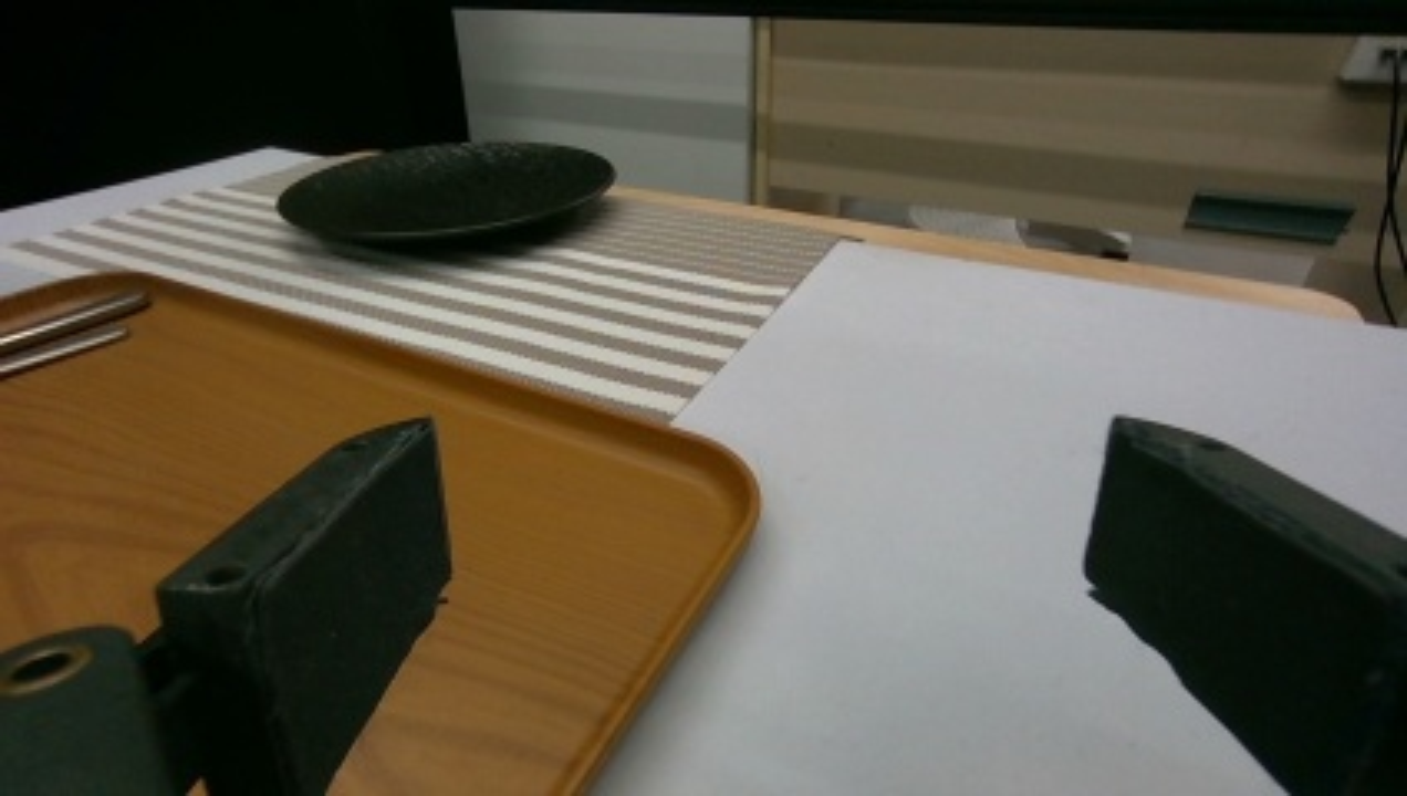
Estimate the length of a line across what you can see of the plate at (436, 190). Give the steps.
Actual size ≈ 20.2 cm
Opposite edges: (279, 208), (613, 174)
Size in the image = √((613 − 279)² + (208 − 174)²) = 336 px
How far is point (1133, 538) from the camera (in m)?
0.090
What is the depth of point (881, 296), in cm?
36.1
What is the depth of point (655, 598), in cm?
19.5
